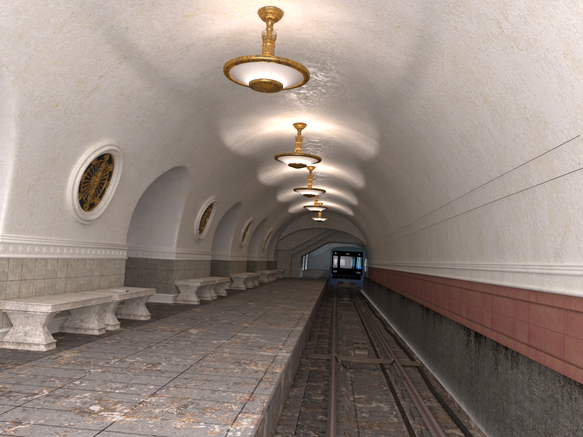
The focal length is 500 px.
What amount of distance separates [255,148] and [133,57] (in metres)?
6.20

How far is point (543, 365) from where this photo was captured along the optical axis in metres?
4.92

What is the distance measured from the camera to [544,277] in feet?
15.5

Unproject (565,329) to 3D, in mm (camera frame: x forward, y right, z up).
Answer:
(4286, 2323, -940)

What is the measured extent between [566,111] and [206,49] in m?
4.49

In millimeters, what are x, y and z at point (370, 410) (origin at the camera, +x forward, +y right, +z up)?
(7876, 1230, -2997)

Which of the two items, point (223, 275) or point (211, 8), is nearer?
point (211, 8)

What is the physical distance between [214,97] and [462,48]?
4.52 m

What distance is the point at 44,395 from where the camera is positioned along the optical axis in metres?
3.83

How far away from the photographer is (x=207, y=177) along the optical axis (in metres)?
11.7

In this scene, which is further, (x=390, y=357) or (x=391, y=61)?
(x=390, y=357)

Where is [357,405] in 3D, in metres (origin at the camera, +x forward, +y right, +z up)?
(8.12, 1.06, -3.01)

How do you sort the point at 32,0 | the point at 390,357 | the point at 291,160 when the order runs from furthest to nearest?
the point at 390,357, the point at 291,160, the point at 32,0

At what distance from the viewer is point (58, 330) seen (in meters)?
6.69

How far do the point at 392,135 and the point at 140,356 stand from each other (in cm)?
569

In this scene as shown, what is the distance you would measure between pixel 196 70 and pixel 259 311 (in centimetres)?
542

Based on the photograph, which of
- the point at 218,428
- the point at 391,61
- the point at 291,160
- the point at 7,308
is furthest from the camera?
the point at 291,160

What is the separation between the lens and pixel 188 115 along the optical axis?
841cm

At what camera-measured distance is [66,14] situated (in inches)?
189

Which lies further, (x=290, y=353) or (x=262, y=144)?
(x=262, y=144)

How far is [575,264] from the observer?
4.09 meters

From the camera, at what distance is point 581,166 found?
3879 millimetres

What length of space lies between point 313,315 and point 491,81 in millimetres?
9114
